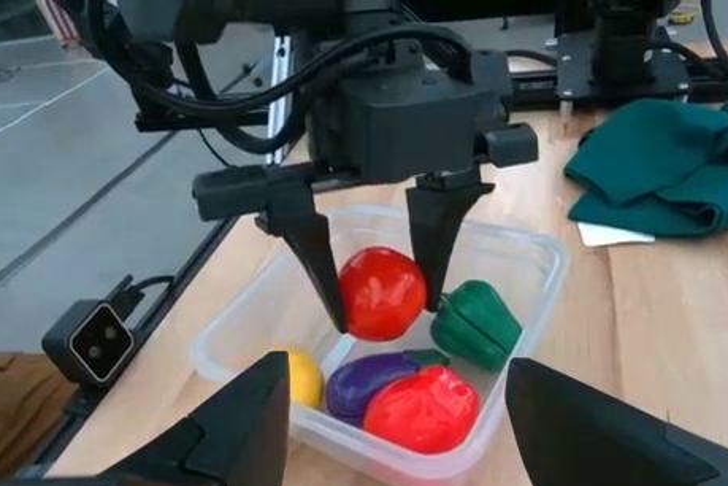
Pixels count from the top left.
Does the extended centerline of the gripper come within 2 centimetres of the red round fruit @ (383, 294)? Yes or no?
no
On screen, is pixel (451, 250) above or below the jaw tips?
above
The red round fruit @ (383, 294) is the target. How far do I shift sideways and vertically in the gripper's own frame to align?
1.0 centimetres right; 4.8 centimetres down
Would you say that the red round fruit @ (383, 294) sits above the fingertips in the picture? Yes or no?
yes
